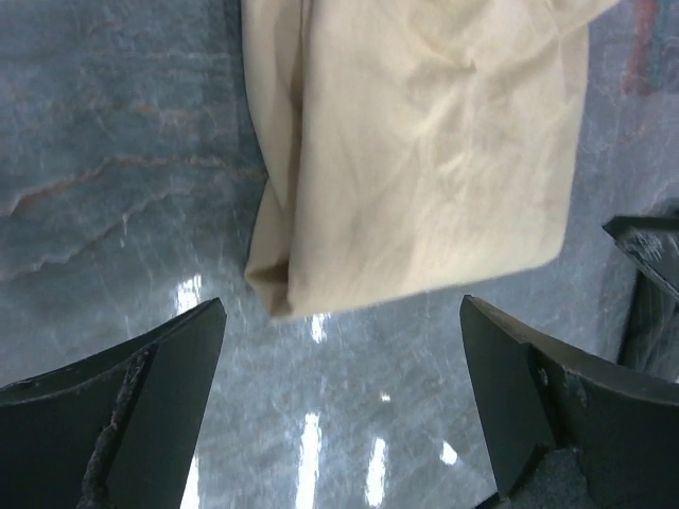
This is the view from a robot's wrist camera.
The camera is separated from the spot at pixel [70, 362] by 0.154 m.
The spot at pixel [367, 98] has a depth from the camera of 0.165 m.
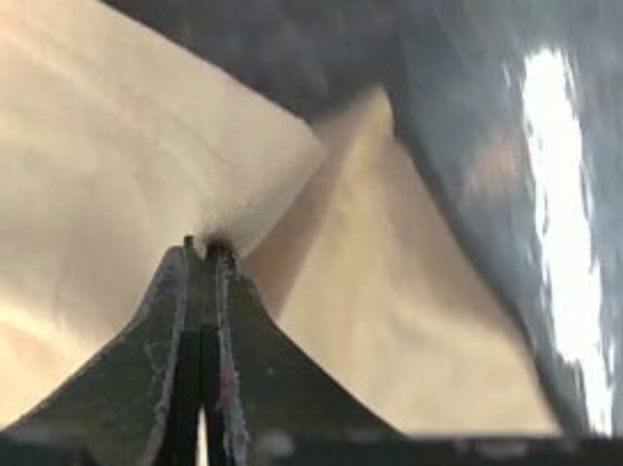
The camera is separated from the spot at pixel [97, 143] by 0.241 m.
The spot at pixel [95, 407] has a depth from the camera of 0.083 m.
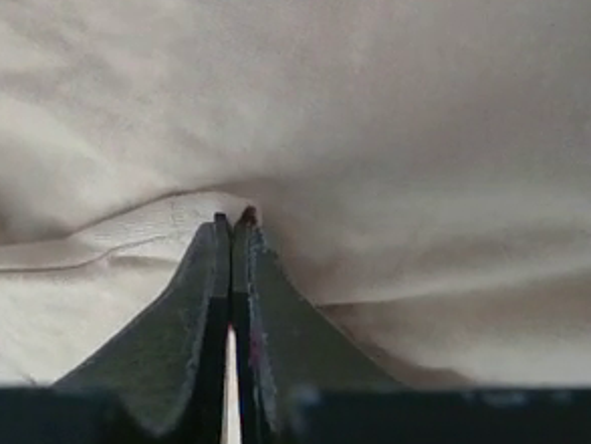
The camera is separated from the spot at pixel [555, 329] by 0.156 m.
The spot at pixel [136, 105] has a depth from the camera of 0.160 m.
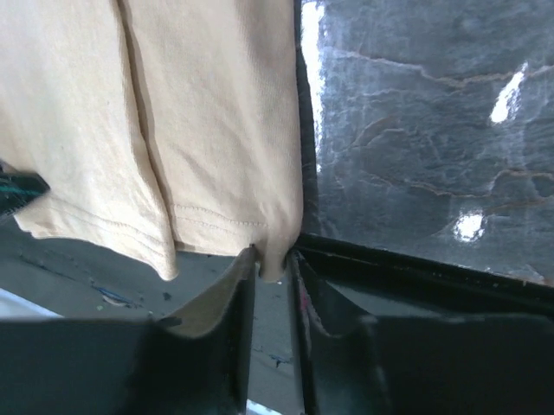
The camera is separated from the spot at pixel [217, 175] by 0.142 m.
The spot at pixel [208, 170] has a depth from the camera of 0.143 m.
